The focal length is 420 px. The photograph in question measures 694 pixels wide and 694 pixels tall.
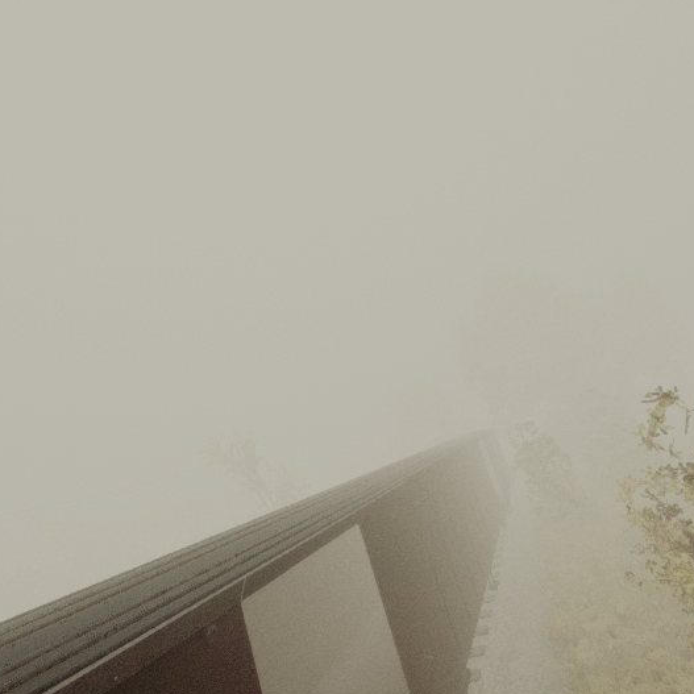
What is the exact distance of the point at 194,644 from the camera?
3054mm

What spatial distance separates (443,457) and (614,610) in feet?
19.9

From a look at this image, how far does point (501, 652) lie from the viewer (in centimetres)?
976

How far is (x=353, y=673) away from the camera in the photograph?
8.55 metres

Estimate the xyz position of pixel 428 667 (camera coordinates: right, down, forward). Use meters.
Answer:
(1.28, 5.00, 6.15)

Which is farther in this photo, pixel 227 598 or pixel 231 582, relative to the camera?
pixel 231 582

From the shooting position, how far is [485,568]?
11746mm

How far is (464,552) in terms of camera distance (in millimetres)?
10424

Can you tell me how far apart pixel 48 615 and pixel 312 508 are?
12.0 feet

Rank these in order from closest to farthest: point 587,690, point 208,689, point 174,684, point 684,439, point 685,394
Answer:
point 174,684 → point 208,689 → point 587,690 → point 684,439 → point 685,394

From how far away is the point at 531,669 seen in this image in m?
8.82

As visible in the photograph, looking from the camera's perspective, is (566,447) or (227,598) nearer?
(227,598)

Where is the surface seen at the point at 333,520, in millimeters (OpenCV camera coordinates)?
(-153, 2316, 5402)

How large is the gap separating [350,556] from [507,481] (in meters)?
16.2

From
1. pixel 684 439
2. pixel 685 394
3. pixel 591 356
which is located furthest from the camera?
pixel 685 394

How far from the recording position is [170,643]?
9.07ft

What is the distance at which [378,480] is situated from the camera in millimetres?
8995

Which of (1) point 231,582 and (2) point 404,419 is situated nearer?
(1) point 231,582
